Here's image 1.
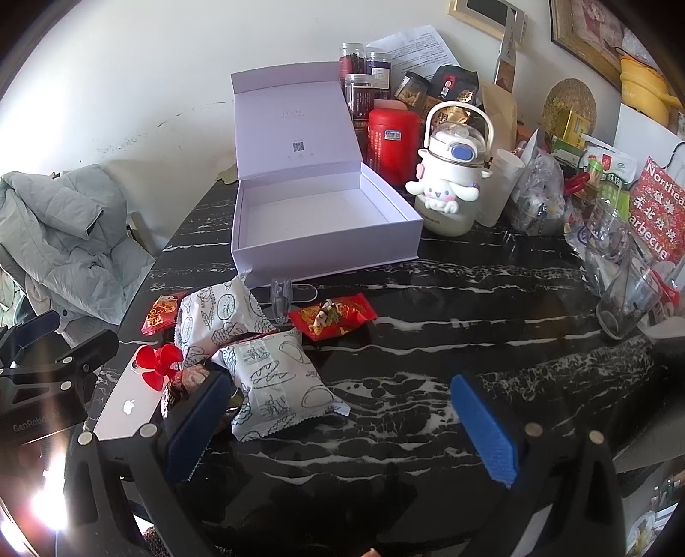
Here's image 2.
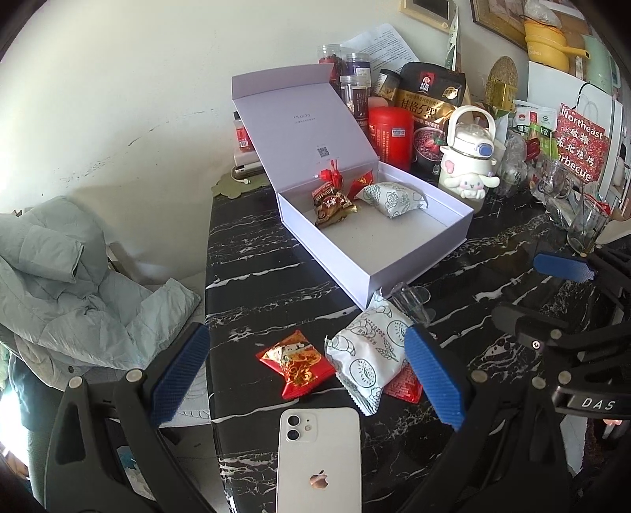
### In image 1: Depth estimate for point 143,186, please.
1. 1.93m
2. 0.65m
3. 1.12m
2

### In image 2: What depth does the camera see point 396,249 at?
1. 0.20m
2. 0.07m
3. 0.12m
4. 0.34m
4

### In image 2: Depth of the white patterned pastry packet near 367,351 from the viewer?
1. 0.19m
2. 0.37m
1

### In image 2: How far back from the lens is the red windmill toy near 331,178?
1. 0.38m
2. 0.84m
1

